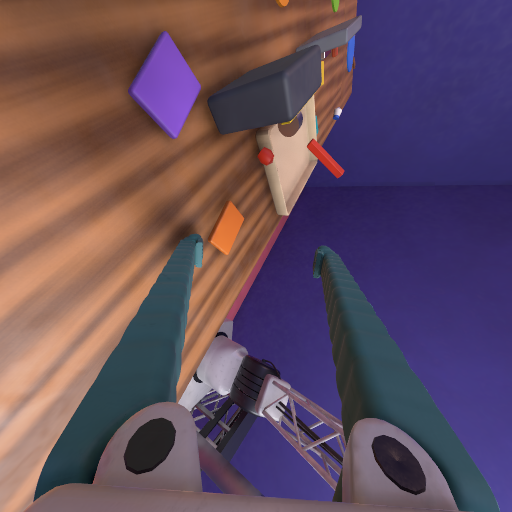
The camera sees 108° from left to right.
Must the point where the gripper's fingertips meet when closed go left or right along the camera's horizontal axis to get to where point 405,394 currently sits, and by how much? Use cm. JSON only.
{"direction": "right", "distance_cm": 4.4}

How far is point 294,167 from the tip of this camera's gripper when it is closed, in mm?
390

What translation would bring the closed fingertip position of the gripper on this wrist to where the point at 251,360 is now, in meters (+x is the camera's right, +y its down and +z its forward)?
(-0.021, 0.379, 0.357)

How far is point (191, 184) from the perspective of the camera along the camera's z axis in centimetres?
28.0

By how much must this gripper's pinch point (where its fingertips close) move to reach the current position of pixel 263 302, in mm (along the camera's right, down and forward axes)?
(70, 463, 1512)

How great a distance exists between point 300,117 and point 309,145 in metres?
0.043

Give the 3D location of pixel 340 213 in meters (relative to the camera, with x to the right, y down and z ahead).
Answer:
(1.033, -0.520, 2.246)

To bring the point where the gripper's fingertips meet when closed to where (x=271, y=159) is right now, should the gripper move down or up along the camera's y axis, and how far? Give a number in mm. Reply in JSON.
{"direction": "up", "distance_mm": 186}

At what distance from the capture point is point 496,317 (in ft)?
4.011

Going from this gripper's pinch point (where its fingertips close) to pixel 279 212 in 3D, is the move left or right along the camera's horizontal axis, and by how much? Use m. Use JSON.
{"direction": "right", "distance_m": 0.061}

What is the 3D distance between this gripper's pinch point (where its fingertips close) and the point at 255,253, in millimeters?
176

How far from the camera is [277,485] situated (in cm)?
106.1

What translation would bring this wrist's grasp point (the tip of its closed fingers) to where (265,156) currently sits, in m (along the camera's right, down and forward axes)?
(0.014, -0.189, 0.052)

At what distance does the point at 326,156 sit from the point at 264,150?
0.117 m

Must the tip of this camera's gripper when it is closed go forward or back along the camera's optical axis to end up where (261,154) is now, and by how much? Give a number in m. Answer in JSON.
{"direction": "forward", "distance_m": 0.053}

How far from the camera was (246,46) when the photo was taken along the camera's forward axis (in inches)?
12.75

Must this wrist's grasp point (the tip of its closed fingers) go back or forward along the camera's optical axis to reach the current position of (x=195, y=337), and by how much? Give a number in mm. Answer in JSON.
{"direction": "forward", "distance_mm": 44}

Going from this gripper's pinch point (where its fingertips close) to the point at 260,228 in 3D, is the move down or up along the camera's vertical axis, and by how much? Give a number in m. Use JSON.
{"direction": "up", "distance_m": 0.068}

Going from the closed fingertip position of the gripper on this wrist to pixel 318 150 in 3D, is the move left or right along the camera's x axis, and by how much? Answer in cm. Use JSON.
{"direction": "right", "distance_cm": 10.1}
